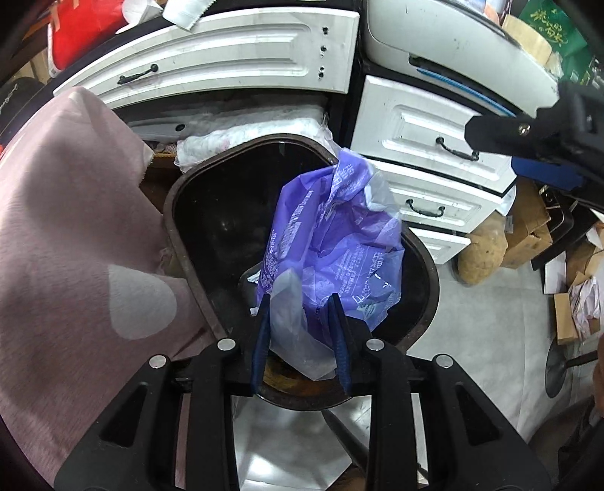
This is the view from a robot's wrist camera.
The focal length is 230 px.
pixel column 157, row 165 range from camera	52.5 centimetres
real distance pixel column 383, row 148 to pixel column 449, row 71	20.9 centimetres
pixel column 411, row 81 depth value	27.9 centimetres
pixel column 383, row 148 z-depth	40.9 centimetres
